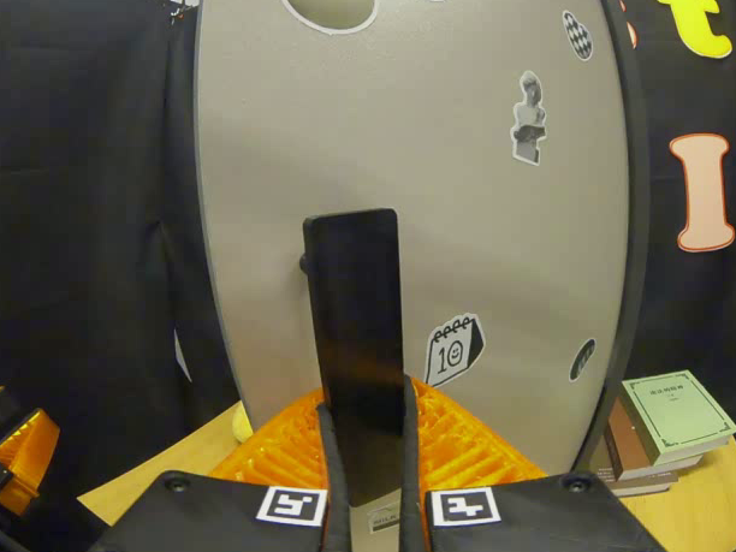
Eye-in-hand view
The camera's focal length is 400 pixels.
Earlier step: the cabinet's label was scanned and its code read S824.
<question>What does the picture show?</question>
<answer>A gripper with orange fingers is at a dark handle on a grey panel with stickers, with black cloth behind and books on the right.</answer>
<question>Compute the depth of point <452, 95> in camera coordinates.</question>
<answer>16.0 cm</answer>
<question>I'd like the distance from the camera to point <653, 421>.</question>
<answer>46.7 cm</answer>
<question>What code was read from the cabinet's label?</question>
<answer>S824</answer>
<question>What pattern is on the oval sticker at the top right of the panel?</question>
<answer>Checkered</answer>
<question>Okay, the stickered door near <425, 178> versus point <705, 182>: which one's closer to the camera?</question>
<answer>the stickered door near <425, 178></answer>
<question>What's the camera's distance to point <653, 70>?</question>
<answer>51.2 cm</answer>
